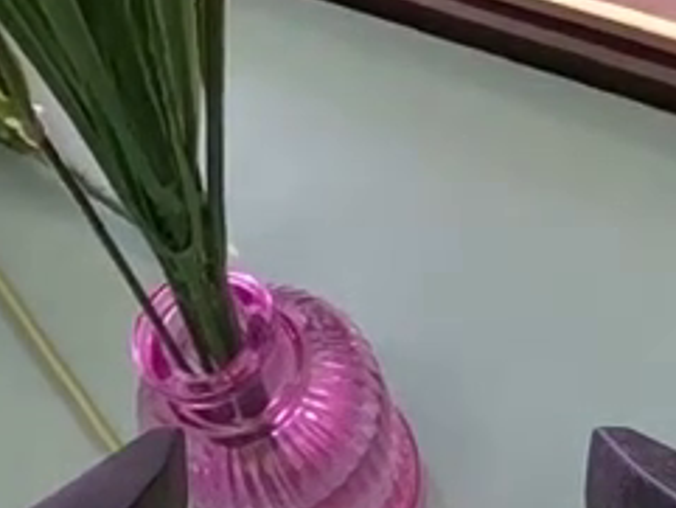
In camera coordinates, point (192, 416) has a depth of 19.1 cm.
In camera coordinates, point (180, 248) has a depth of 15.2 cm.
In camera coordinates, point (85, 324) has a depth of 34.0 cm.
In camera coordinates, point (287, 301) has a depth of 19.9 cm.
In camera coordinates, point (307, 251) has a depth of 33.6 cm.
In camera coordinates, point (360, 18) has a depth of 38.4 cm.
